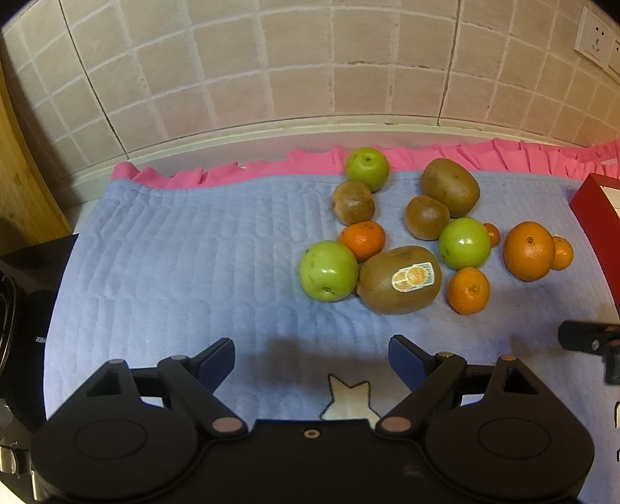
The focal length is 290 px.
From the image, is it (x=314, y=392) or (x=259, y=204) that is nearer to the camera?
(x=314, y=392)

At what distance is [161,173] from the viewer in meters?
0.346

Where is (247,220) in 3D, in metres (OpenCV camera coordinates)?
(-0.056, -0.045, 0.254)

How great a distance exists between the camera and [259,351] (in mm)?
193

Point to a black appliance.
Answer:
[23,330]

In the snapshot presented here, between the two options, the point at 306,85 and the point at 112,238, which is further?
the point at 306,85

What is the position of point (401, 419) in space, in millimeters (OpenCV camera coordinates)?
(22, 36, 60)

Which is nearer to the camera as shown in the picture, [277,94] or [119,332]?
[119,332]

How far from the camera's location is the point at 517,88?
257 millimetres

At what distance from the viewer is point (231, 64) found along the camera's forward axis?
250 millimetres

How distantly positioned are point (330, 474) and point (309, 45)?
1.103ft

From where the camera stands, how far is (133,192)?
26.8cm

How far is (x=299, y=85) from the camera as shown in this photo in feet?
0.926

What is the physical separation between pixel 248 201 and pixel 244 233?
4.7 cm

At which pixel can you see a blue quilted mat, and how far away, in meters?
(174, 252), 0.218 meters

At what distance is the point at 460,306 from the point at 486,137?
0.908 feet

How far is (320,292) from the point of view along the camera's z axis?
0.677 ft

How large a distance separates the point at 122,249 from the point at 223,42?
0.233 metres

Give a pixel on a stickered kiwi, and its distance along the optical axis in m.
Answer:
(399, 280), 0.195 m

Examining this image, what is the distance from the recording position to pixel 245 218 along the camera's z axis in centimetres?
25.6

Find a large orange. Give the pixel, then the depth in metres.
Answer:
(529, 250), 0.203 metres

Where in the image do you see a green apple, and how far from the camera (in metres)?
[328,270], 0.199 metres
